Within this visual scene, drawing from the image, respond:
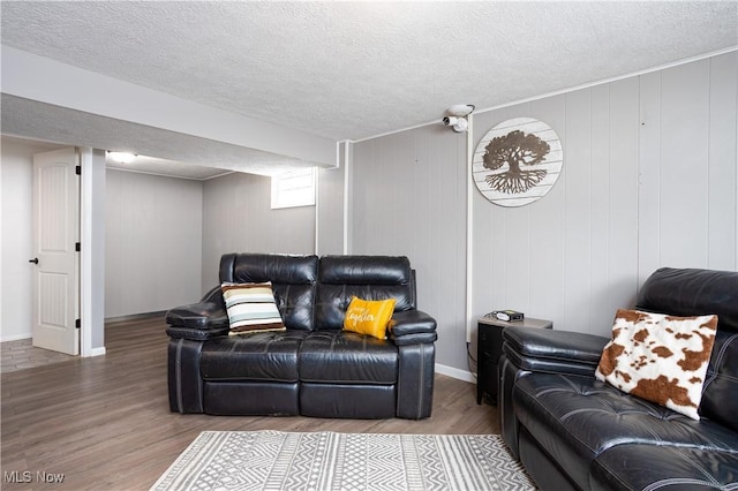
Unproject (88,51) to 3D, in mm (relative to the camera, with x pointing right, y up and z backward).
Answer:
(-1637, 1133, -2105)

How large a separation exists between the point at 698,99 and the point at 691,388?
1.71 metres

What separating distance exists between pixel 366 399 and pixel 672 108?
2652mm

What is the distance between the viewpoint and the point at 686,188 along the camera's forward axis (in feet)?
7.14

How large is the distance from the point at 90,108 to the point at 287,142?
1554mm

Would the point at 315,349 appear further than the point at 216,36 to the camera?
Yes

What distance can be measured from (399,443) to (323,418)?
0.57m

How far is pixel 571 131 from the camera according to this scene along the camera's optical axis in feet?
8.54

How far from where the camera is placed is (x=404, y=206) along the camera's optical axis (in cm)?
358

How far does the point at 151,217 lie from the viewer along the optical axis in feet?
18.7

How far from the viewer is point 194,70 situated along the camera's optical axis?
2338 mm

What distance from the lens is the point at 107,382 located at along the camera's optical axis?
3002 mm

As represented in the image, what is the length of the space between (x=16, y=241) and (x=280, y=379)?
409 centimetres

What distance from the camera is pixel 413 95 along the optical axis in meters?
2.73

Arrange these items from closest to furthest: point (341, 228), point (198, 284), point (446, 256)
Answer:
point (446, 256)
point (341, 228)
point (198, 284)

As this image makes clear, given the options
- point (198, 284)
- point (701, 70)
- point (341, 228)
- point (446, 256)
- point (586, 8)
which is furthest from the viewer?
point (198, 284)

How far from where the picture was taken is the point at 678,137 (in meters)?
2.21

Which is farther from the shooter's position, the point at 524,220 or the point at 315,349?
the point at 524,220

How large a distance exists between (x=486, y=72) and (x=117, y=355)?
429cm

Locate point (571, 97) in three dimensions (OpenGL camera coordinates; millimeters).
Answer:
(1459, 1068, -2604)

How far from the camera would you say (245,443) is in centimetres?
208

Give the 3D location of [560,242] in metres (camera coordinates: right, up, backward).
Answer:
(1.41, 0.02, -2.65)

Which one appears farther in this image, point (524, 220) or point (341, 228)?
point (341, 228)
